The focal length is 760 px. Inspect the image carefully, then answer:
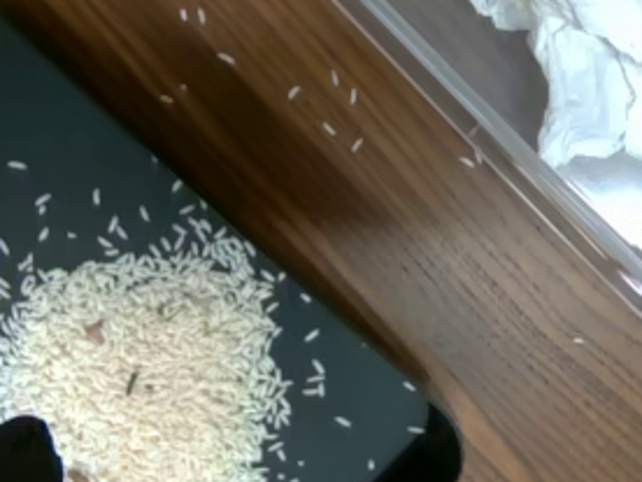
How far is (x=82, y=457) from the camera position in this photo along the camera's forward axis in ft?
1.074

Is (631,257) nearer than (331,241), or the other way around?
(631,257)

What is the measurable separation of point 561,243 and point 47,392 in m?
0.215

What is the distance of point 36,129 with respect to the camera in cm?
30.4

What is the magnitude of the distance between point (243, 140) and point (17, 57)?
0.089 m

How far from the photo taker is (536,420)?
313 mm

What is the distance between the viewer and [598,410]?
1.017 ft

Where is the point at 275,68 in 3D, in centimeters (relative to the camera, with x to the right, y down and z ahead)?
(-1.7, -6.7, 29.5)

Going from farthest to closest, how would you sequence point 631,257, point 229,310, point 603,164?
point 229,310, point 603,164, point 631,257

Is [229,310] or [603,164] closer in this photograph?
[603,164]

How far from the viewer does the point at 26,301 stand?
0.317 metres

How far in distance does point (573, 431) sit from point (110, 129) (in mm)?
224

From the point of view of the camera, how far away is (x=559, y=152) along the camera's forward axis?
0.265 m

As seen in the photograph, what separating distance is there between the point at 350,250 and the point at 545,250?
79 millimetres

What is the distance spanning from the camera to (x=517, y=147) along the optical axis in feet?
0.937

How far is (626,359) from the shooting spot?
0.305 m

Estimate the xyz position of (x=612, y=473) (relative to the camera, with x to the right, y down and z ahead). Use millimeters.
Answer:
(125, 99, 315)

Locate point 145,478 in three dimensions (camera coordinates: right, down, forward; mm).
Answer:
(-70, 96, 327)

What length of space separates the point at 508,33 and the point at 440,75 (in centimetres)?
3.1

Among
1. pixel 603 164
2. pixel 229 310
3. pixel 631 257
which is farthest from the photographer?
pixel 229 310

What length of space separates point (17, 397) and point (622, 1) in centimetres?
27.5

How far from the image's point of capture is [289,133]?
30.0 centimetres
